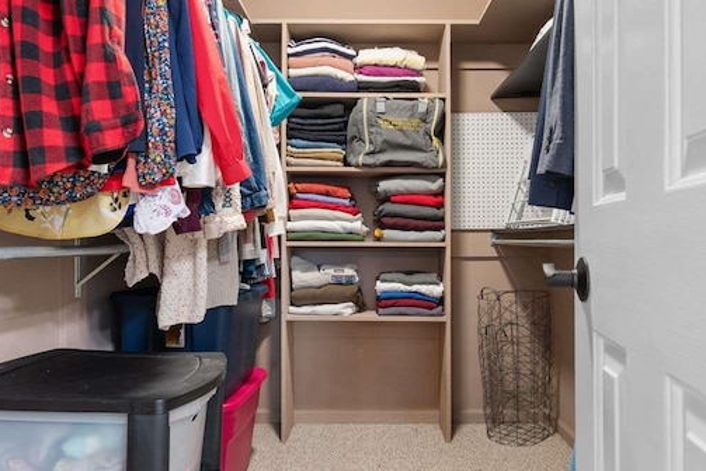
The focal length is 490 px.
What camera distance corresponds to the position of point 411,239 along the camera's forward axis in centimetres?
224

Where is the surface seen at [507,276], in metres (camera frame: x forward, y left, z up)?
(2.44, -0.77, -0.21)

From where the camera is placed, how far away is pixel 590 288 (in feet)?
2.42

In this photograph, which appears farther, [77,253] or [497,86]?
[497,86]

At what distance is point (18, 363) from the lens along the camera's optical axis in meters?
1.12

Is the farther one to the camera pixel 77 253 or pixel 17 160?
pixel 77 253

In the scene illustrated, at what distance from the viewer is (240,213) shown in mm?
1308

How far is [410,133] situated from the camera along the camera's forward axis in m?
2.16

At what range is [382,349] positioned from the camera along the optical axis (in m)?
2.50

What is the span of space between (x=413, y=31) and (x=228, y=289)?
1540 mm

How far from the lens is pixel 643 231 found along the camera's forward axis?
1.85 ft

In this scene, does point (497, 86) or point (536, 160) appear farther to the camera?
point (497, 86)

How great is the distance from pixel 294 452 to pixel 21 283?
1.30 m

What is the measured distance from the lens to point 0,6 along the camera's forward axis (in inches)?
32.6

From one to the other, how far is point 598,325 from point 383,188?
1609mm

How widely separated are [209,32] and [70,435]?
2.92 feet

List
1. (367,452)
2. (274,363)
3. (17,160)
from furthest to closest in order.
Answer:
1. (274,363)
2. (367,452)
3. (17,160)

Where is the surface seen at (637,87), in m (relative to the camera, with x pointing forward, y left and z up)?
(0.58, -0.34, 0.18)

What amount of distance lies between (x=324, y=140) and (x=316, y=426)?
1369mm

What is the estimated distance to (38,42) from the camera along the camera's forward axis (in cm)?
85

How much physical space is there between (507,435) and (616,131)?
194 centimetres

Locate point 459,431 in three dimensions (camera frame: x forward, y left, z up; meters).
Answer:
(2.33, -0.50, -0.92)

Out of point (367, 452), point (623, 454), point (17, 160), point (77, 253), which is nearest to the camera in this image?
point (623, 454)
